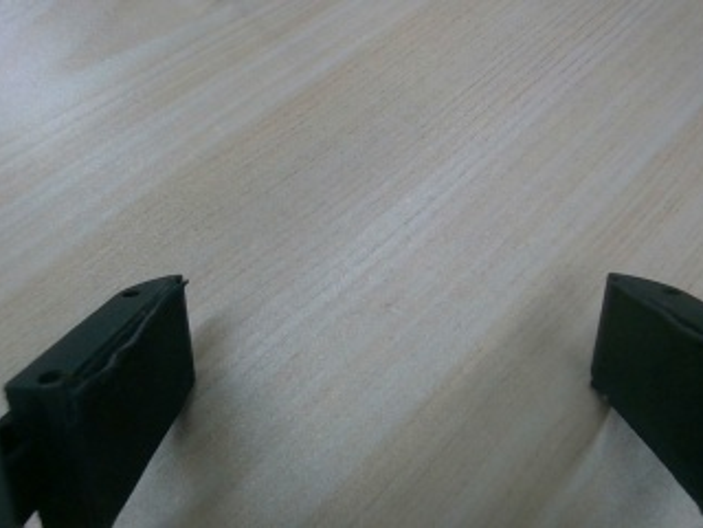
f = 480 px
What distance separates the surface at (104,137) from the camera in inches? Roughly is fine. 5
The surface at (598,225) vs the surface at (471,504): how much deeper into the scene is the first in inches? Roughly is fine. 1
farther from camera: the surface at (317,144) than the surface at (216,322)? Yep.
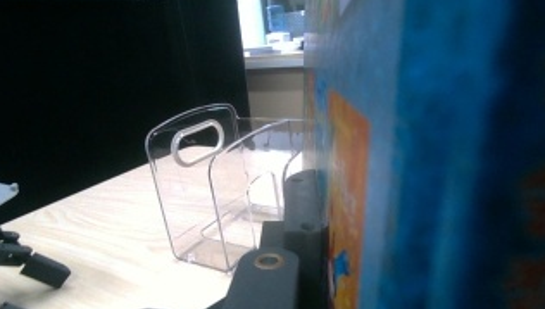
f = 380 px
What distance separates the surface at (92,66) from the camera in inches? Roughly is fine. 50
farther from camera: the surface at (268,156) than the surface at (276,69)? Nope.
